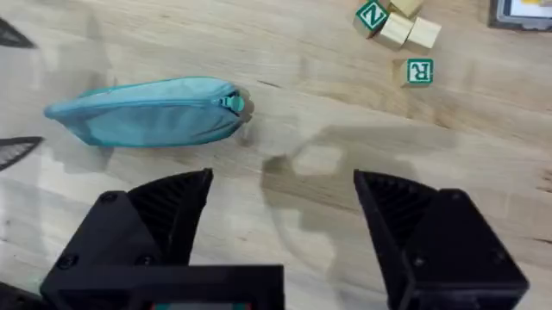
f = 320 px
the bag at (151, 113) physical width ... 7.7 centimetres
